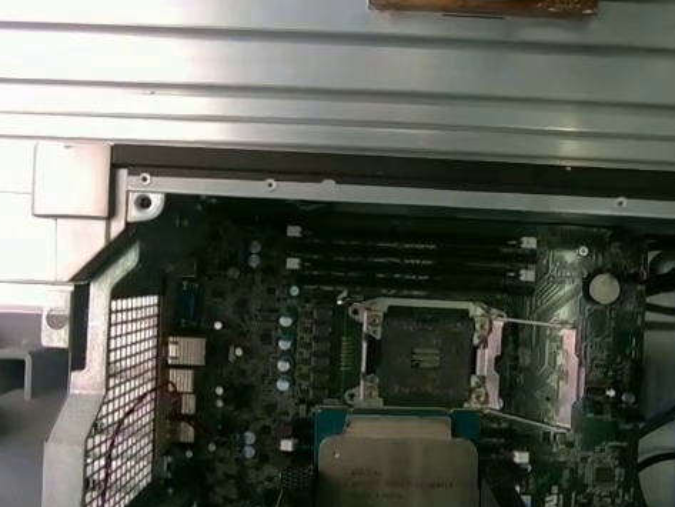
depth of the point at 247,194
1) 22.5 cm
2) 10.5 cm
1) 22.5 cm
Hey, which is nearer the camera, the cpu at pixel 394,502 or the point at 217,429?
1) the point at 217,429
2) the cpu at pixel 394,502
2) the cpu at pixel 394,502
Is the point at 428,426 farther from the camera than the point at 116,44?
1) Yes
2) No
2) No
